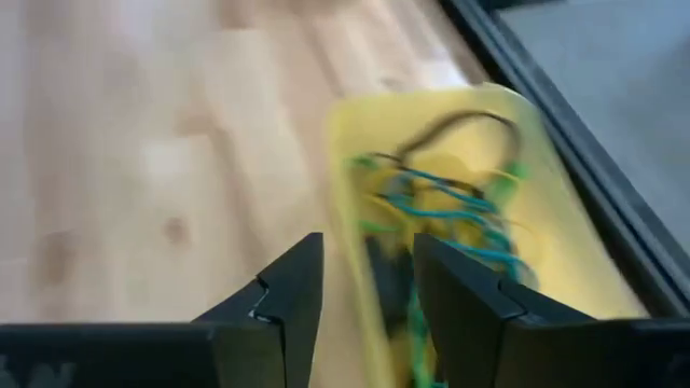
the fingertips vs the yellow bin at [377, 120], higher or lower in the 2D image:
lower
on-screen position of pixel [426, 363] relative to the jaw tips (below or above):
below
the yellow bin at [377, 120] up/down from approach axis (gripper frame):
up: 2.2 cm
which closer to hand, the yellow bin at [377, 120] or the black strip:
the yellow bin
